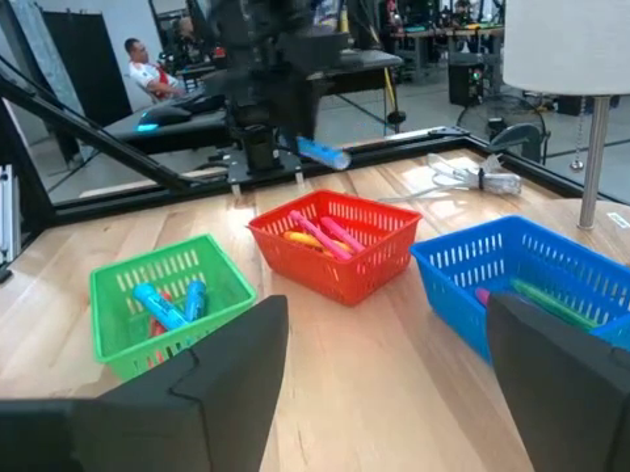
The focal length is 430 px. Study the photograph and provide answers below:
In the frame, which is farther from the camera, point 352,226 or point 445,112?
point 445,112

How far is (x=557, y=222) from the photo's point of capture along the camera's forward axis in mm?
401

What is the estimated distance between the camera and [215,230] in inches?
23.77

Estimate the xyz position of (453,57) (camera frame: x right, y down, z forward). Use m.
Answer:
(1.746, -2.249, 5.209)

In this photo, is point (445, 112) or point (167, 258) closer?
point (167, 258)

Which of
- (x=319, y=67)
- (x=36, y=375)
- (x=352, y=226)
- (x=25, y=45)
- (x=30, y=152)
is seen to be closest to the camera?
(x=36, y=375)

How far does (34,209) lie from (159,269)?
400 mm

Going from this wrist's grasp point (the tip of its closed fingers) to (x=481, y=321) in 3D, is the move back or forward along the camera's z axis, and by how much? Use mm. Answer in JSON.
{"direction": "forward", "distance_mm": 171}

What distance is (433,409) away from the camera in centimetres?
27.1

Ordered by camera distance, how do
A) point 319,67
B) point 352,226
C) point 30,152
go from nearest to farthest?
point 319,67 → point 352,226 → point 30,152

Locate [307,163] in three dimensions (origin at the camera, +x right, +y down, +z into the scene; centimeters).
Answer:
(-1.1, -12.9, 76.3)

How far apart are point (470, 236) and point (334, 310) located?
0.139 metres

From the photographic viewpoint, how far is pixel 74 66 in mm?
4234

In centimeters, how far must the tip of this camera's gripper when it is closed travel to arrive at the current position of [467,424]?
19.4

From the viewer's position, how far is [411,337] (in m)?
0.336

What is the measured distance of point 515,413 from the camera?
0.287 ft

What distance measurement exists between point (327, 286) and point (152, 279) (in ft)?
0.573

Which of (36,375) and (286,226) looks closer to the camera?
(36,375)

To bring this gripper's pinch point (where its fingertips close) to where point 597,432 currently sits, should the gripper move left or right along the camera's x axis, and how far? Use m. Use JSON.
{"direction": "right", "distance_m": 0.025}

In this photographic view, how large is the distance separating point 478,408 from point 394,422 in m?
0.055

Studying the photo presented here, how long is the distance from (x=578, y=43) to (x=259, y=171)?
541 millimetres

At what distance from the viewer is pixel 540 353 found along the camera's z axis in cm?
7.7

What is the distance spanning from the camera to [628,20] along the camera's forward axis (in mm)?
256

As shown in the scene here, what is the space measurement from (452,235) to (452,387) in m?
0.130

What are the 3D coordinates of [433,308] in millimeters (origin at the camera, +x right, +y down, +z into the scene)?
(102, 62, 355)

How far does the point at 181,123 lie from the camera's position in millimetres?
1060

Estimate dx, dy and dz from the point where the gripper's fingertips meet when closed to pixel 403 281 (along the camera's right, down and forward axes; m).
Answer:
(0.068, 0.025, 0.302)
